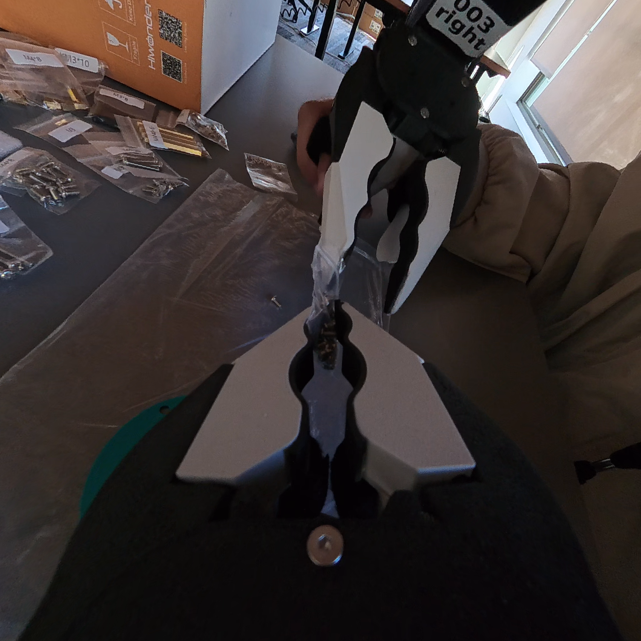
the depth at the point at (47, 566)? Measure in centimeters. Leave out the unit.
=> 10.5
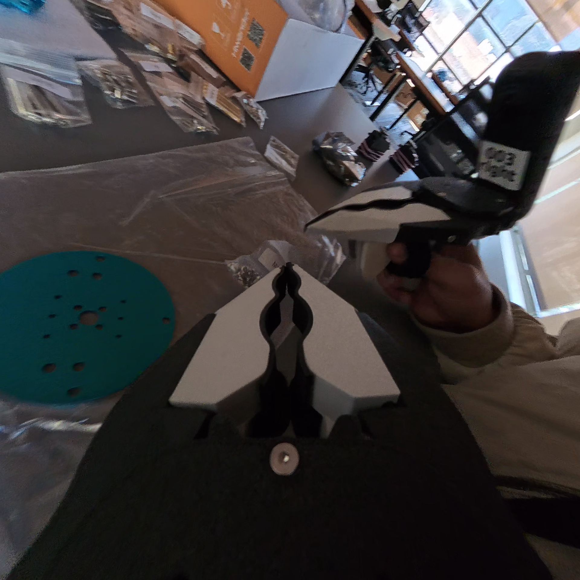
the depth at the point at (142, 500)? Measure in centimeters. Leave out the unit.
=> 4.4
